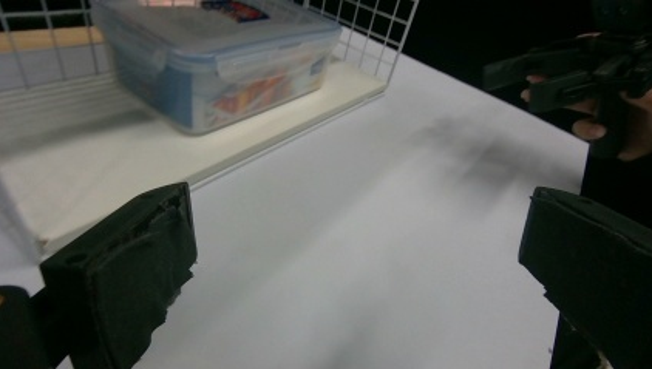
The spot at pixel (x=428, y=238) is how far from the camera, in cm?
The spot at pixel (x=428, y=238) sits about 25.6 centimetres away.

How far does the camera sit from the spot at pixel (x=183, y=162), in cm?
Somewhere near 23.8 centimetres.

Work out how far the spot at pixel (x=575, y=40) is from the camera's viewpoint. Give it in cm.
About 31.5 centimetres.

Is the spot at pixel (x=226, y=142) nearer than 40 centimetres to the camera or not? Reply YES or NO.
YES.

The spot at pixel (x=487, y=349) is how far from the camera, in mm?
The depth is 197 millimetres.

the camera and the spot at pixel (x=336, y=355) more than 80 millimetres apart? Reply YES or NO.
YES.

